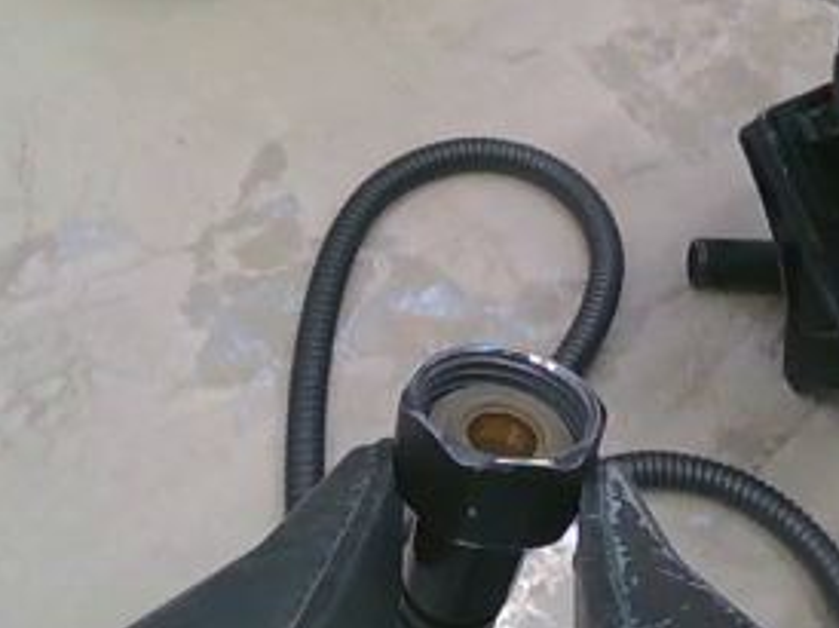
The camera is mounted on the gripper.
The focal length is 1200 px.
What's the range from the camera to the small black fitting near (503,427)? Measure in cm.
14.0
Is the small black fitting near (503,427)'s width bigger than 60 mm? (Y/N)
N
